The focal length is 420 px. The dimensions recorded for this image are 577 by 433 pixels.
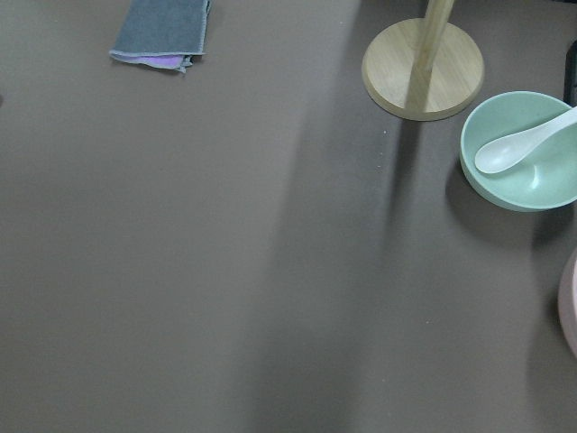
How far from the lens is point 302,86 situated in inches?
21.51

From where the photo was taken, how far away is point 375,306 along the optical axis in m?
0.44

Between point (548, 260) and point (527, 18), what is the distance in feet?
1.06

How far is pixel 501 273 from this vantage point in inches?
17.39

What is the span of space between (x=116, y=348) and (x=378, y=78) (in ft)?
1.46

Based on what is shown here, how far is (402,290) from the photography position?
0.45m

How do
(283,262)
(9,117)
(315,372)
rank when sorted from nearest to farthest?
1. (315,372)
2. (283,262)
3. (9,117)

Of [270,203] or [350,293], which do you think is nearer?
[350,293]

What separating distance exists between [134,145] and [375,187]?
0.31 metres

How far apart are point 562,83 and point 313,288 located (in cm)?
39.3

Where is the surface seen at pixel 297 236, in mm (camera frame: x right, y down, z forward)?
(10, 25, 479)

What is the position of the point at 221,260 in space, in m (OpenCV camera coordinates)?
(-0.078, 0.052, 0.479)

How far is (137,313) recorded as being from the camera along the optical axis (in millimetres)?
469

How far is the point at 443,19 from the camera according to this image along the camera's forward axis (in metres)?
0.45

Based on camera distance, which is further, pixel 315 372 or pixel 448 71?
pixel 448 71

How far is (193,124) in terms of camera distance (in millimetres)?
544

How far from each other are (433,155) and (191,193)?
0.966 ft

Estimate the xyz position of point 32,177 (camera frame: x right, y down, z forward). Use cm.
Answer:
(-33.5, -5.0, 54.3)

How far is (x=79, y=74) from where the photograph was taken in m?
0.59

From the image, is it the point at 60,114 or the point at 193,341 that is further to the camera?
the point at 60,114

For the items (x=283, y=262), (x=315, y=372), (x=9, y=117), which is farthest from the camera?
(x=9, y=117)

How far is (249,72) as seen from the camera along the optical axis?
562mm

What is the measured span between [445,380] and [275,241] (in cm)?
22.7
